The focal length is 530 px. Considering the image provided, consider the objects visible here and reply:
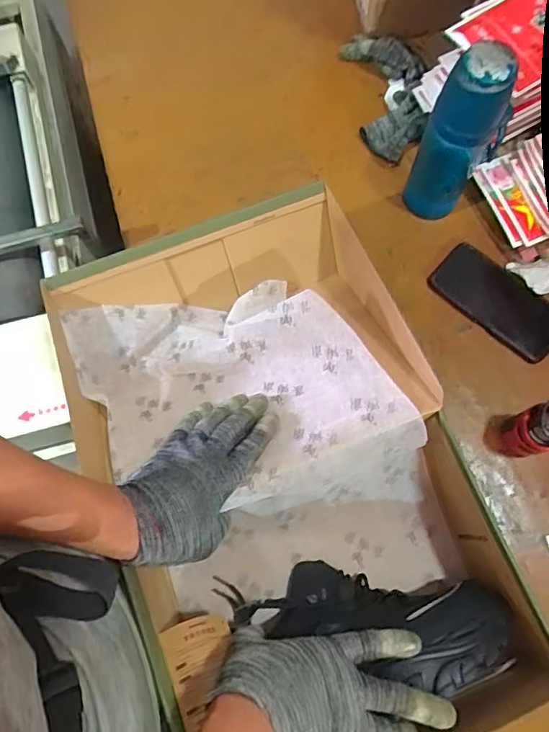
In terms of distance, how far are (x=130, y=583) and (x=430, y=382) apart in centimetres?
32.5

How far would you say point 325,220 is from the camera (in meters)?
0.62

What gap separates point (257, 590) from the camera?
1.878 ft

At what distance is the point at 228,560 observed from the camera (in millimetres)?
580

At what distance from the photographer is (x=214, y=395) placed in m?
0.57

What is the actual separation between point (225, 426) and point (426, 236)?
38.0 cm

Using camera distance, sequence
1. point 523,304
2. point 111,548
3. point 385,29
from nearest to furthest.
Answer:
point 111,548 → point 385,29 → point 523,304

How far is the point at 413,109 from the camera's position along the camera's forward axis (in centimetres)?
68.6

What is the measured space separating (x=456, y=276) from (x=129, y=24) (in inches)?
27.64

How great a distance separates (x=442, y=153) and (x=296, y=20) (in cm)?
34.3

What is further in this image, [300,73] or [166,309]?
[300,73]

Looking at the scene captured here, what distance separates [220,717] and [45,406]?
375mm

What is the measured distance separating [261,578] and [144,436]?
7.86 inches

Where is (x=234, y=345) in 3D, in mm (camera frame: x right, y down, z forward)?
(-42, -22, 560)

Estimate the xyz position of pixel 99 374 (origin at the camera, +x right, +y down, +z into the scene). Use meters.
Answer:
(-0.194, 0.009, 0.590)

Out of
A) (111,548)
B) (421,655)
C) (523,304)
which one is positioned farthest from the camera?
(523,304)

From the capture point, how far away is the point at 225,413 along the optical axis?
0.51 meters

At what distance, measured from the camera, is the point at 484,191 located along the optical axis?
67.0cm

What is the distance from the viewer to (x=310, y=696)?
1.302 ft

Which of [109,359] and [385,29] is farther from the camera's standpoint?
[385,29]

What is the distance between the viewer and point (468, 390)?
63.1 cm

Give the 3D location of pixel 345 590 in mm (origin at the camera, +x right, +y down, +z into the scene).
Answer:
(72, 228, 541)
